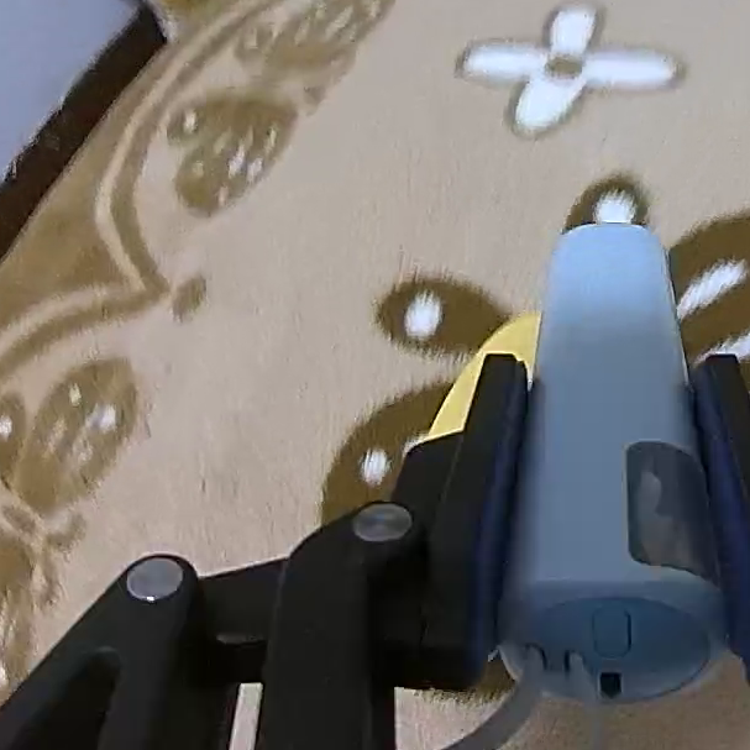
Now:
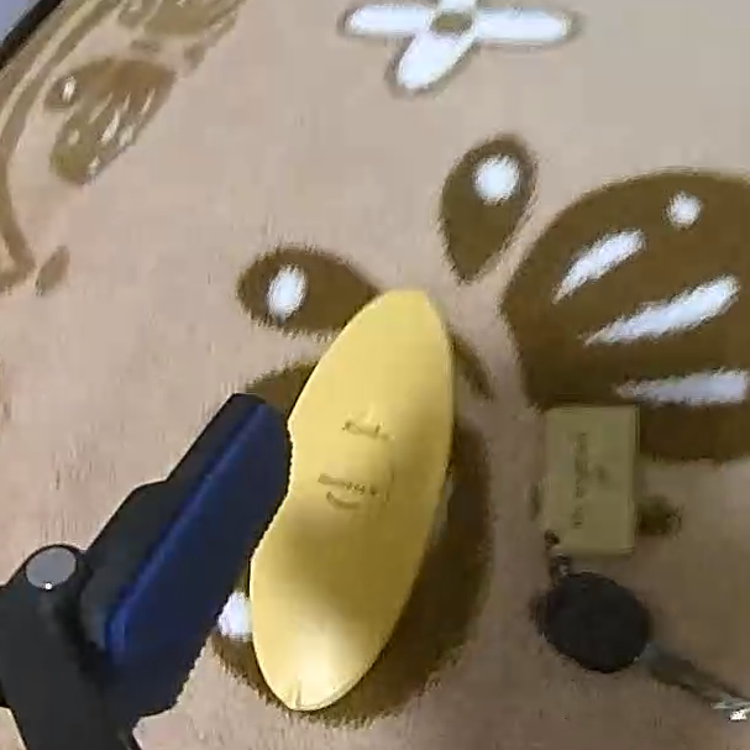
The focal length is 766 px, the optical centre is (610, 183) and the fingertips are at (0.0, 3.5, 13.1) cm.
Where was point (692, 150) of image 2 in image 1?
out of view
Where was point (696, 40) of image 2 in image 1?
out of view
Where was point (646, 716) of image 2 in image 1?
[742, 692]
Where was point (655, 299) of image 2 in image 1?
out of view
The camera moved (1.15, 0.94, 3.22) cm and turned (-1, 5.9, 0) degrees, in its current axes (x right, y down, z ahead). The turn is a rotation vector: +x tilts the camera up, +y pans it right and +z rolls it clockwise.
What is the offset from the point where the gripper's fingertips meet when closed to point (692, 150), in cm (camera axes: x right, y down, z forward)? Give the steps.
Match in image 1: out of view, so can't triangulate
Estimated depth ≈ 30.4 cm
Right of the camera = (x − centre x) × depth ÷ focal length = (692 − 610) × 30.4 ÷ 766 = 3.3 cm
Down from the camera = (y − centre y) × depth ÷ focal length = (150 − 183) × 30.4 ÷ 766 = -1.3 cm
Offset = (right, down, depth) − fingertips = (3.3, -1.3, 30.4) − (0.0, 3.5, 13.1) = (3.3, -4.8, 17.3) cm
Would closing now pinch that exact spot? no
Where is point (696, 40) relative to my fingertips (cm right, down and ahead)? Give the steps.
Match in image 1: out of view, so can't triangulate
Estimated depth ≈ 34.7 cm
Right of the camera = (x − centre x) × depth ÷ focal length = (696 − 610) × 34.7 ÷ 766 = 3.9 cm
Down from the camera = (y − centre y) × depth ÷ focal length = (40 − 183) × 34.7 ÷ 766 = -6.5 cm
Offset = (right, down, depth) − fingertips = (3.9, -6.5, 34.7) − (0.0, 3.5, 13.1) = (3.9, -10.0, 21.6) cm
Would closing now pinch that exact spot? no
